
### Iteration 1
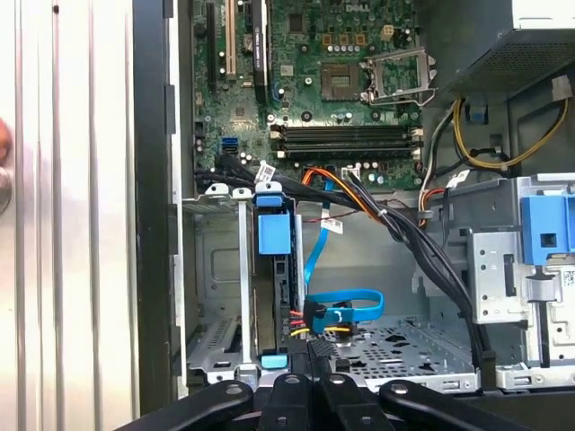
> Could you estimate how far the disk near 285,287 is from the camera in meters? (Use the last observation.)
About 0.240 metres

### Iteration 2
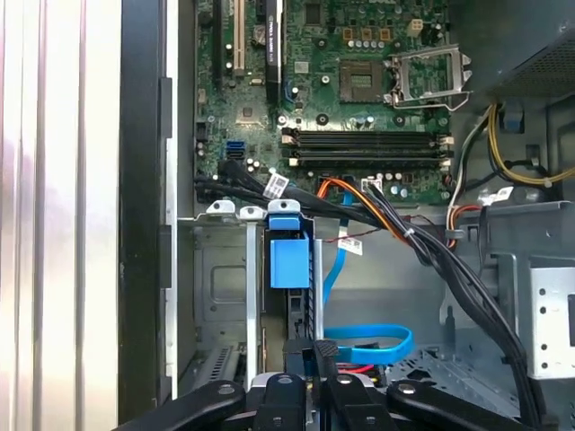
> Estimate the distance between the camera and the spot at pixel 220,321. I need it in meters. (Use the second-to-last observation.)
About 0.362 metres

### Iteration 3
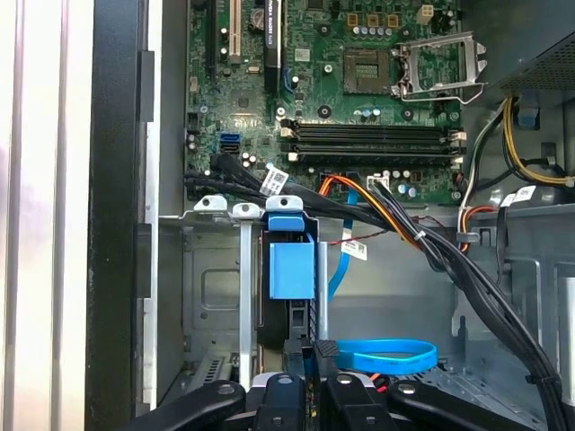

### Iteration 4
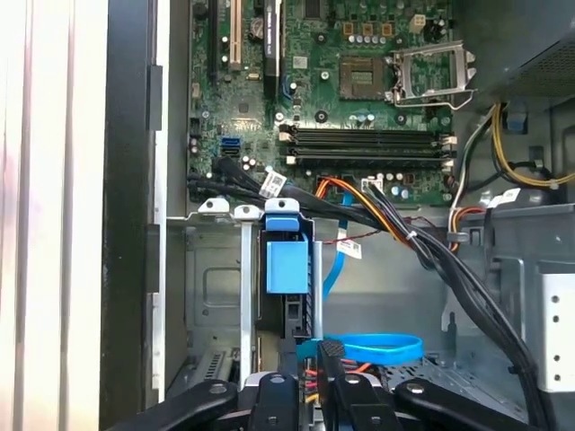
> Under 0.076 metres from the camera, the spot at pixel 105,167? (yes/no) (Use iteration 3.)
No
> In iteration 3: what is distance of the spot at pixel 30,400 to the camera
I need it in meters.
About 0.304 metres
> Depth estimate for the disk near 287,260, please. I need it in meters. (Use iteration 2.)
About 0.192 metres
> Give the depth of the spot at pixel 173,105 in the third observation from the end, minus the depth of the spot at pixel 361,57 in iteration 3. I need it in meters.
-0.134 metres
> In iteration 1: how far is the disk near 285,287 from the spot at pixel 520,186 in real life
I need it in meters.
About 0.175 metres
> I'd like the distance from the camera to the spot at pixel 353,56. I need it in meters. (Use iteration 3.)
About 0.317 metres
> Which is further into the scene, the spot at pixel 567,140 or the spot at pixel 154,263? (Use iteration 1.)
The spot at pixel 567,140
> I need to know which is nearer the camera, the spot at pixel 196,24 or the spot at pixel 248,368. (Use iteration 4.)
The spot at pixel 248,368
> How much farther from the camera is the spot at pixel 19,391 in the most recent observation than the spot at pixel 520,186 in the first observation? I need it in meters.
0.075 metres
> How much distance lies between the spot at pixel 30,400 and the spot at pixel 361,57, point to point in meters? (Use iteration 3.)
About 0.417 metres
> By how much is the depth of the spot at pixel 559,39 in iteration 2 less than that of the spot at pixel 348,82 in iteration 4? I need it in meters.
0.105 metres
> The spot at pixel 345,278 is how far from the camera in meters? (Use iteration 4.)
About 0.341 metres
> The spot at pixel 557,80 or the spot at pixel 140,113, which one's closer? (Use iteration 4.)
The spot at pixel 140,113
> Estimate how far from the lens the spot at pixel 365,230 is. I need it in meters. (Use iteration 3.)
About 0.291 metres
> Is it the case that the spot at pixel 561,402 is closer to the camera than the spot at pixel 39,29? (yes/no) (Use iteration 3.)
Yes
